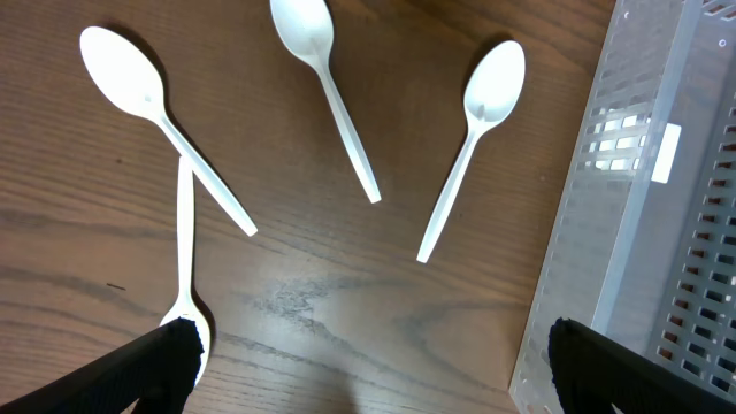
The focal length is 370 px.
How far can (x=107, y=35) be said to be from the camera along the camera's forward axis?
24.1cm

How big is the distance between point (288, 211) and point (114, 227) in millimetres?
124

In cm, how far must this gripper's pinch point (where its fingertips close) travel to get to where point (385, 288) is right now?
19.0

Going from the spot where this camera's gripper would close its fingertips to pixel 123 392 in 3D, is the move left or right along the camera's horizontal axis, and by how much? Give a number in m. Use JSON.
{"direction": "left", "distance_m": 0.046}

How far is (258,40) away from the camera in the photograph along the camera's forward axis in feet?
0.852

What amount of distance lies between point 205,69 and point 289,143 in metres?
0.076

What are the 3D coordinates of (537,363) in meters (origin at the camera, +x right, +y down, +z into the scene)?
(0.121, 0.114, 0.272)

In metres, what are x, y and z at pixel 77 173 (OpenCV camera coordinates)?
(-0.206, -0.024, 0.259)

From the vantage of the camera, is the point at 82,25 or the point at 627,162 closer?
the point at 627,162

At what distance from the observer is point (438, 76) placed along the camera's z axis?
0.271 metres

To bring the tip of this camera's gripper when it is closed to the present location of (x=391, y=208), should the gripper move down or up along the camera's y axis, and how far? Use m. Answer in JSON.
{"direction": "up", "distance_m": 0.033}

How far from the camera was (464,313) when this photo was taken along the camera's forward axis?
0.951 ft

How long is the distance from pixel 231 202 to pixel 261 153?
0.136 feet

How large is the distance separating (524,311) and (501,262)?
4.4 cm

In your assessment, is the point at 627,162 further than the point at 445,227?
No

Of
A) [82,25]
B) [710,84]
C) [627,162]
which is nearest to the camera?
[627,162]

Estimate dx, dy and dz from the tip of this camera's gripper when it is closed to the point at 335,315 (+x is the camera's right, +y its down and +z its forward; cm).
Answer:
(-2.7, 4.8, 18.7)

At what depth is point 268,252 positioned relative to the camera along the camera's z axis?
0.900ft

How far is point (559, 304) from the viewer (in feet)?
0.841

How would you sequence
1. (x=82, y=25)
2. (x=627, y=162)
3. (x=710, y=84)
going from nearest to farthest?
1. (x=627, y=162)
2. (x=82, y=25)
3. (x=710, y=84)

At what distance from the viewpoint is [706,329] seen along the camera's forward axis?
26.0 centimetres

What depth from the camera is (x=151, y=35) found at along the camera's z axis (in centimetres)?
25.4

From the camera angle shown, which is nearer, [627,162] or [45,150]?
[627,162]

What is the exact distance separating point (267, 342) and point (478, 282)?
0.167 metres

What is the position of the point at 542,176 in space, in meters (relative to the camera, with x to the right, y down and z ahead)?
(0.130, -0.024, 0.284)

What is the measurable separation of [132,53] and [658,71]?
1.053 feet

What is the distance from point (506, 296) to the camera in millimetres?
291
